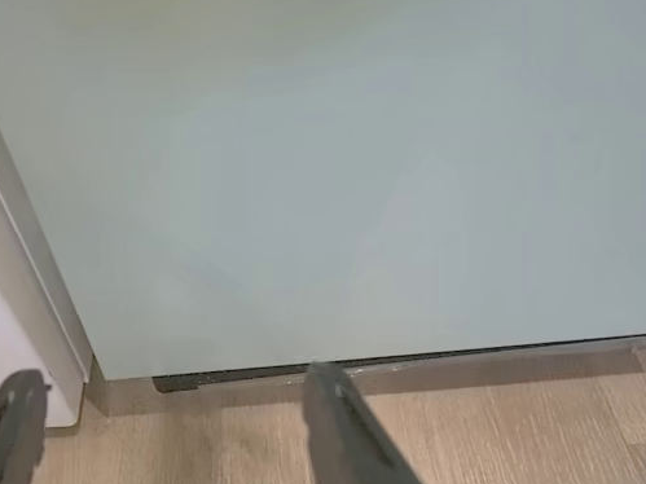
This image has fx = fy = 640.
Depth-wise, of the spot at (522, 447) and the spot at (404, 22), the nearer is the spot at (404, 22).
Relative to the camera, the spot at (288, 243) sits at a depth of 33.7 centimetres.
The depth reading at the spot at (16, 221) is 28.9 centimetres.
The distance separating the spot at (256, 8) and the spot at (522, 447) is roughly 38.0 centimetres.
